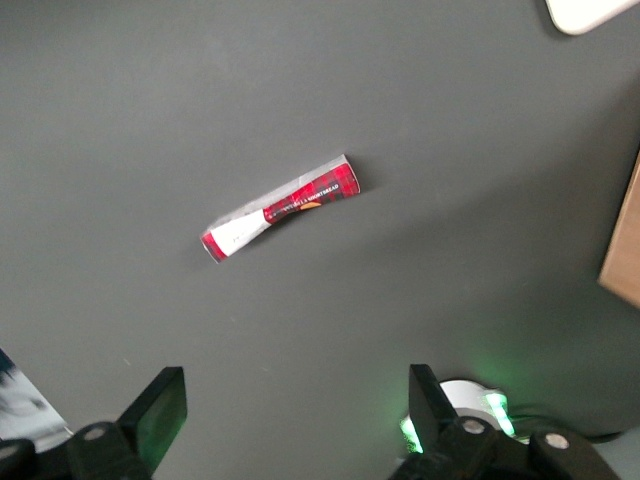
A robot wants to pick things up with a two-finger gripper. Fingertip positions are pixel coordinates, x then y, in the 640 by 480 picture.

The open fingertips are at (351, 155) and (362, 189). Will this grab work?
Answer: No

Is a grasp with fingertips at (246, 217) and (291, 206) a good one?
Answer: No

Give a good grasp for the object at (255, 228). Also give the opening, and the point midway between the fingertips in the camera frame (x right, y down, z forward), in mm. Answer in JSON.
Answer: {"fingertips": [[270, 192], [286, 221]], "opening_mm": 43, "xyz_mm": [-57, -49, 502]}

